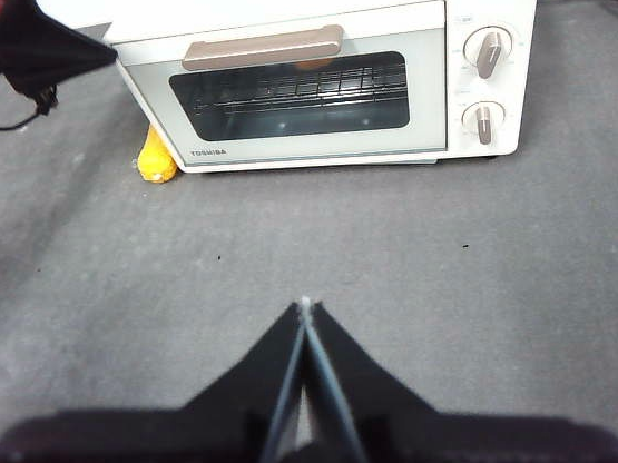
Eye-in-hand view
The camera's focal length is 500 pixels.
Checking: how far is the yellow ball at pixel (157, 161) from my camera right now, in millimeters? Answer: 574 mm.
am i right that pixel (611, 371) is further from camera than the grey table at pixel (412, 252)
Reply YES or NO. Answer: NO.
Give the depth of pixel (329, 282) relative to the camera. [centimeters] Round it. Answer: 48 cm.
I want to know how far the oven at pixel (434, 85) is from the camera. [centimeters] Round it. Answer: 43 cm.
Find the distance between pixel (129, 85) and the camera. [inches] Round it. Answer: 19 in.
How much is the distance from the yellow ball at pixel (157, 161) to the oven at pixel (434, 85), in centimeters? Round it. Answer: 32 cm.
